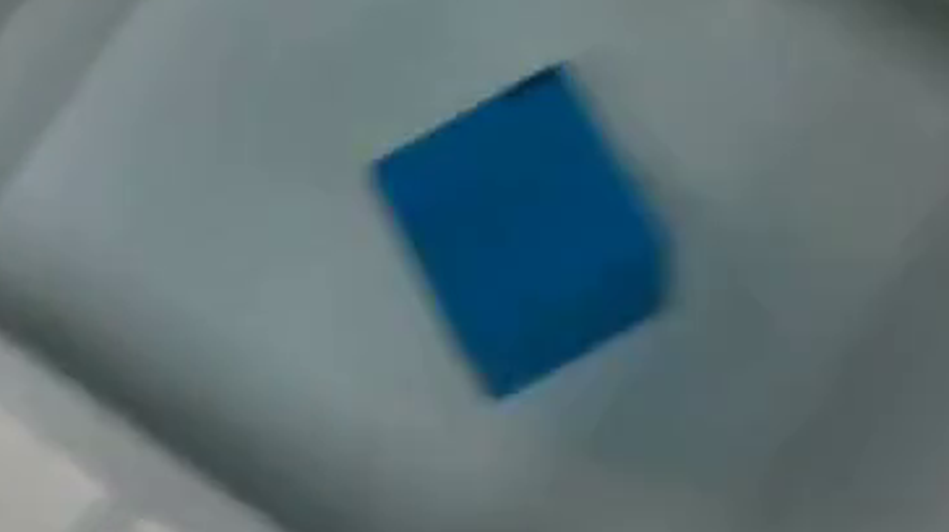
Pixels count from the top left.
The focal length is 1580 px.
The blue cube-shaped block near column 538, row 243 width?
4.7 cm
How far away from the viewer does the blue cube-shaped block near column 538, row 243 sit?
33.2 cm
